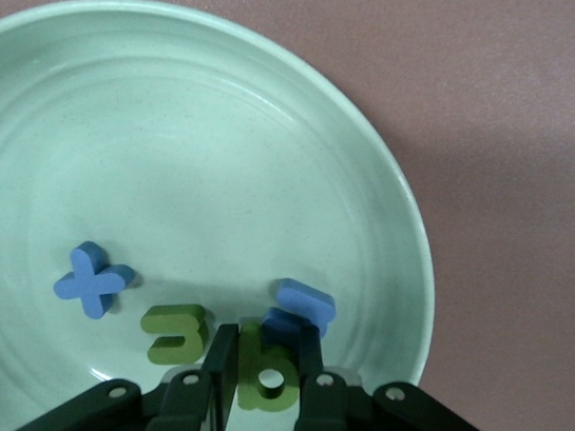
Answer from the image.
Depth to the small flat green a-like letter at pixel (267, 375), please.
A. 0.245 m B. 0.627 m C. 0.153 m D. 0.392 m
C
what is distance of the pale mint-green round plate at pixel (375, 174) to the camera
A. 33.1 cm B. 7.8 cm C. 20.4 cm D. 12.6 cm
D
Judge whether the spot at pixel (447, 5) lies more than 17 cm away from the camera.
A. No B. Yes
A
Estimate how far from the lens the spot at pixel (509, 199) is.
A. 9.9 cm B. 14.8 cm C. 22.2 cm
B
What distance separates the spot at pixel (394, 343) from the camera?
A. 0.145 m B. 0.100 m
A
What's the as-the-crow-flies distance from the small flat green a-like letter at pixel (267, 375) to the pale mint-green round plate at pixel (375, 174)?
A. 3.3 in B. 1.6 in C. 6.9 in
A
